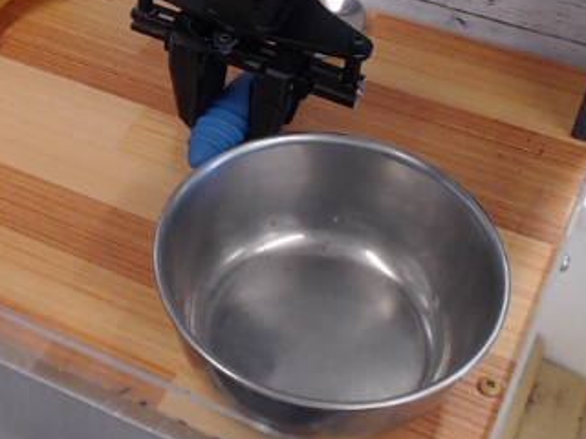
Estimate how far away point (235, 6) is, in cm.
42.7
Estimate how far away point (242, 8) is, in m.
0.426
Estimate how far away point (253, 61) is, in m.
0.451
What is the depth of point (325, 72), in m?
0.441
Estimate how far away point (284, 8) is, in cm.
43.5
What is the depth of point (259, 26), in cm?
42.8
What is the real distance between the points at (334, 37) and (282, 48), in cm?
2.8
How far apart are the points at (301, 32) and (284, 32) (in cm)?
0.6
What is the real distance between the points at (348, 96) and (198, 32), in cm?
6.7
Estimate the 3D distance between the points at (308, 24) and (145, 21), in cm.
7.2
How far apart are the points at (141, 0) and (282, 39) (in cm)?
6.8
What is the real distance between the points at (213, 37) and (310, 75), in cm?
4.4
